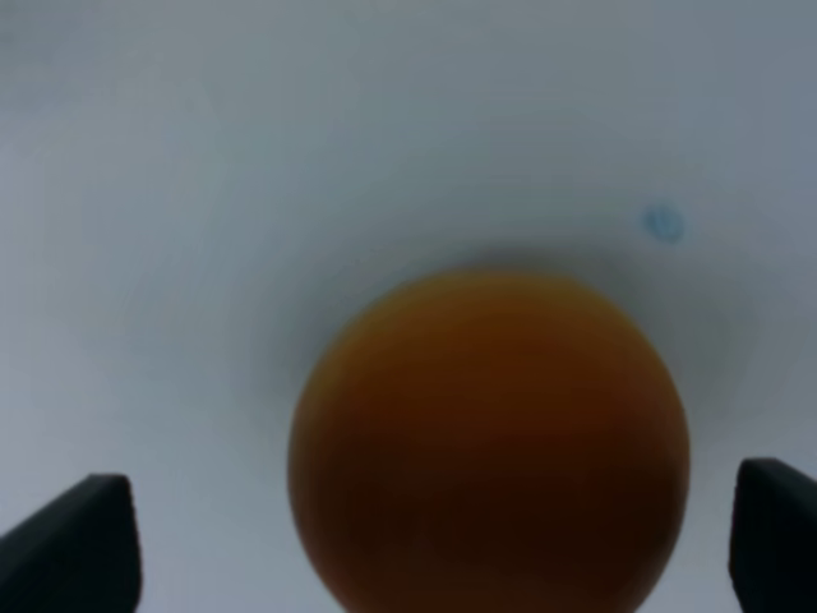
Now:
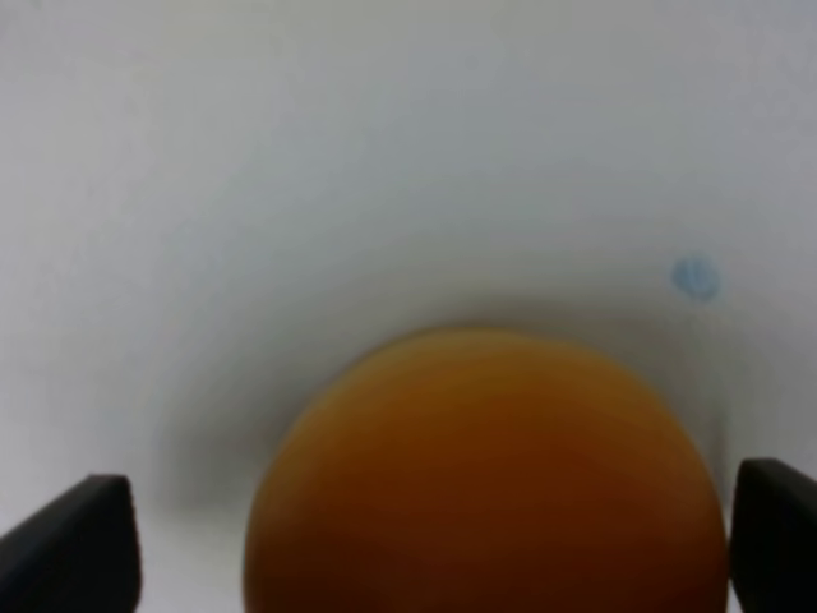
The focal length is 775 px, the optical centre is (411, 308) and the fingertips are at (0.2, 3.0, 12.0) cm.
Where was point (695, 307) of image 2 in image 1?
[664, 248]
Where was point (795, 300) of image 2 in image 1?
[752, 239]
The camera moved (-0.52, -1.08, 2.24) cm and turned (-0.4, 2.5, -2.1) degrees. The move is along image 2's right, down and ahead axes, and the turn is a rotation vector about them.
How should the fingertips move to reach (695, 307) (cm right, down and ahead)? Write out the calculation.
In image 1: (664, 248)
Lens distortion: small
Without the rotation = (664, 248) rotated by (0.4, -2.5, 2.1) degrees = (629, 252)
Shift in x = 629 - 695 = -66 px
Pixels from centre = 629 - 411 = 218 px
Depth = (focal length * move right - pixels from centre * move ahead) / shift = (775 * (-0.52) - 218 * 2.24) / (-66) = (-403 - 488.32) / (-66) = -891.32 / (-66) = 13.5 cm
Right of the camera = (x - centre x) * depth / focal length = (695 - 411) * 13.5 / 775 = 4.9 cm
Down from the camera = (y - centre y) * depth / focal length = (307 - 308) * 13.5 / 775 = 0.0 cm
From the fingertips = (right, down, depth) - fingertips = (4.9, 0.0, 13.5) - (0.2, 3.0, 12.0) = (4.7, -3.0, 1.5) cm
Between the fingers? no
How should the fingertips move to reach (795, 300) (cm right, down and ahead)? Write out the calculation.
In image 1: (752, 239)
Lens distortion: small
Without the rotation = (752, 239) rotated by (0.4, -2.5, 2.1) degrees = (715, 247)
Shift in x = 715 - 795 = -80 px
Pixels from centre = 715 - 411 = 304 px
Depth = (focal length * move right - pixels from centre * move ahead) / shift = (775 * (-0.52) - 304 * 2.24) / (-80) = (-403 - 680.96) / (-80) = -1083.96 / (-80) = 13.5 cm
Right of the camera = (x - centre x) * depth / focal length = (795 - 411) * 13.5 / 775 = 6.7 cm
Down from the camera = (y - centre y) * depth / focal length = (300 - 308) * 13.5 / 775 = -0.1 cm
From the fingertips = (right, down, depth) - fingertips = (6.7, -0.1, 13.5) - (0.2, 3.0, 12.0) = (6.5, -3.1, 1.5) cm
Between the fingers? no
